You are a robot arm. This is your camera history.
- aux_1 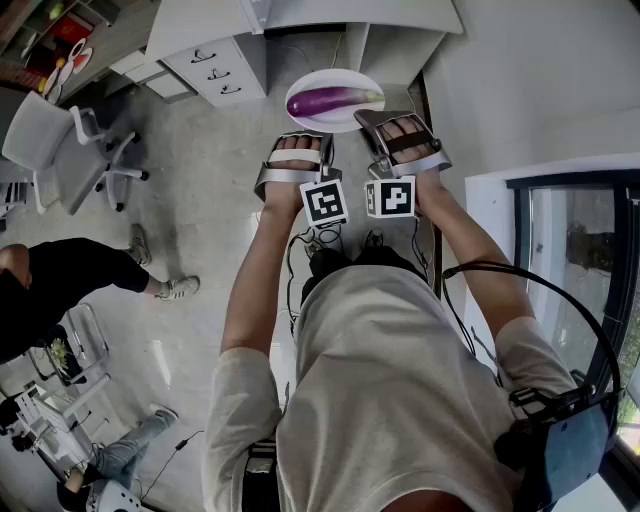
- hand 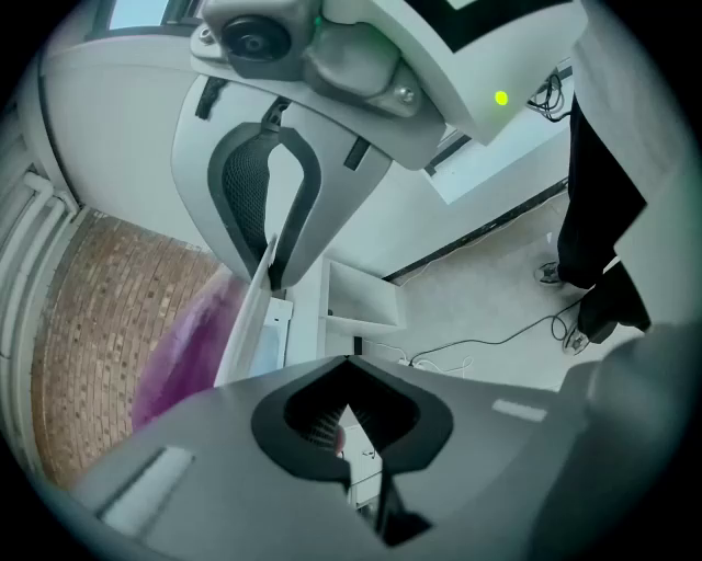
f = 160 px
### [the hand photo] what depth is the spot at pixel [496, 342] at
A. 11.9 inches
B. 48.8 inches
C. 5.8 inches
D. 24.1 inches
D.

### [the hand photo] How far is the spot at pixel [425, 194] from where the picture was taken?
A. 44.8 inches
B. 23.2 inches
B.

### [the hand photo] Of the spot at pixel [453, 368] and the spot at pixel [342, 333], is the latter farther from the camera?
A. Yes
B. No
A.

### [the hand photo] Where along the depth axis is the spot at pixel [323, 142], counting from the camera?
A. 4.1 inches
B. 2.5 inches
B.

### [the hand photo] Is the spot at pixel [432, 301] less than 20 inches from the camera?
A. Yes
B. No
B.

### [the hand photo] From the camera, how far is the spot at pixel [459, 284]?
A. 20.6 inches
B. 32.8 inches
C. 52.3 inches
B.

